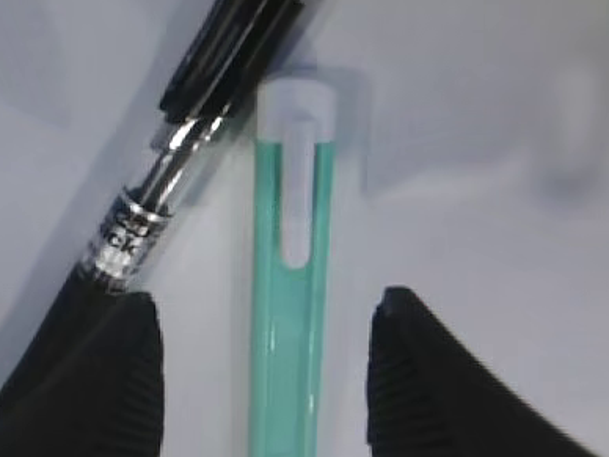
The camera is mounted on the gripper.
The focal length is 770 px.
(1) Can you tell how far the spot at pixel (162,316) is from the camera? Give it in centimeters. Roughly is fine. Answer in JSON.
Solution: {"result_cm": 17}
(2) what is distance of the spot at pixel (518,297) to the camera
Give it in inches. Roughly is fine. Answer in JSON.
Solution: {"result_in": 7}
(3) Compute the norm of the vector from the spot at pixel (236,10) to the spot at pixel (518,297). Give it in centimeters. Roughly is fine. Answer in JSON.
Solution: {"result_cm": 9}
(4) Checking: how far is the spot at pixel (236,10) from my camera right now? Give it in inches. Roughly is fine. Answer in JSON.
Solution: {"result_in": 5}
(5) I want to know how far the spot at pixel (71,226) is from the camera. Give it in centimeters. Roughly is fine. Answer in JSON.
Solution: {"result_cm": 16}
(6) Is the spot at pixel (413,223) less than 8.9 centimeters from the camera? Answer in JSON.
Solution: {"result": false}
